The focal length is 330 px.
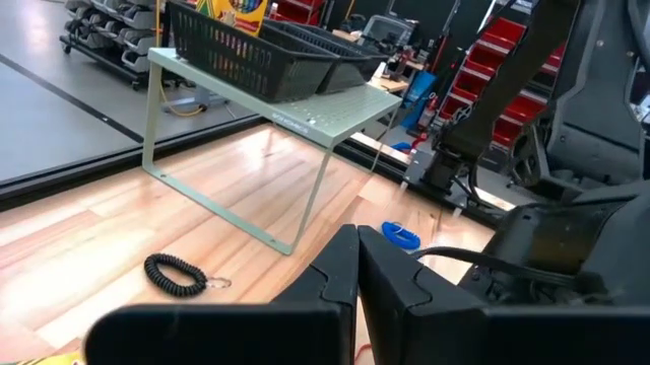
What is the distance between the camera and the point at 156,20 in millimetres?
2424

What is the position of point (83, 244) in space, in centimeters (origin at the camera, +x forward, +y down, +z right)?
(29.8, 5.4, -22.3)

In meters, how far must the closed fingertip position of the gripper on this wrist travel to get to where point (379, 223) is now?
0.390

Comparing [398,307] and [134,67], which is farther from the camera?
[134,67]

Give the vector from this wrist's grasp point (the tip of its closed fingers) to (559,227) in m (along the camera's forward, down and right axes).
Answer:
(0.070, 0.004, 0.117)

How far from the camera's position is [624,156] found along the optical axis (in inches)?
8.72

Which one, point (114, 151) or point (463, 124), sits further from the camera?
point (463, 124)

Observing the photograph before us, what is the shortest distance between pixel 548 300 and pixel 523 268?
0.098 feet

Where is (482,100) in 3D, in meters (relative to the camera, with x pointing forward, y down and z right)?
(0.498, -0.129, 0.236)

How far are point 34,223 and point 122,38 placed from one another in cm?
277.9

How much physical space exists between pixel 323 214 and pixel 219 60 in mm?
241

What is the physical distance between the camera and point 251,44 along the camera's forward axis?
0.293 m

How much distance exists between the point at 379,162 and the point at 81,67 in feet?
9.997

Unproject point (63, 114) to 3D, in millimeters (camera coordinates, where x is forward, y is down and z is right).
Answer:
(1986, -437, -1613)

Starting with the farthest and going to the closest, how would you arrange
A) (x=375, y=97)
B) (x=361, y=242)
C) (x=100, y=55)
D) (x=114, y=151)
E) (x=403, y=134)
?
(x=403, y=134)
(x=100, y=55)
(x=375, y=97)
(x=114, y=151)
(x=361, y=242)

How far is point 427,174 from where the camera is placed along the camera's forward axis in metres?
0.622

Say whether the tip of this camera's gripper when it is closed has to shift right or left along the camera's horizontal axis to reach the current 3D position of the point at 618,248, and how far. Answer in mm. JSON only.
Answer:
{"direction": "right", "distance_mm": 118}

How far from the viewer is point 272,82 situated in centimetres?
30.4

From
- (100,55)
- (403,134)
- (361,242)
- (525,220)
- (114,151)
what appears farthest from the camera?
(403,134)

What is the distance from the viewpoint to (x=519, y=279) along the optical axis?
0.209 meters

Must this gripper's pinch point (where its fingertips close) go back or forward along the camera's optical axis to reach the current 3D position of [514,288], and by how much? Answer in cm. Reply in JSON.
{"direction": "forward", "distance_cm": 10.0}

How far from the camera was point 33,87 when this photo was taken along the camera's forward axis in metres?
2.128

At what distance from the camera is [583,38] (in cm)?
26.0

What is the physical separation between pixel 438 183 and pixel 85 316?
54.6 cm

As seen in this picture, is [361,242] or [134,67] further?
[134,67]

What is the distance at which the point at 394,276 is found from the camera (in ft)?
0.228

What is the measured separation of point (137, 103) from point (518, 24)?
375.5 centimetres
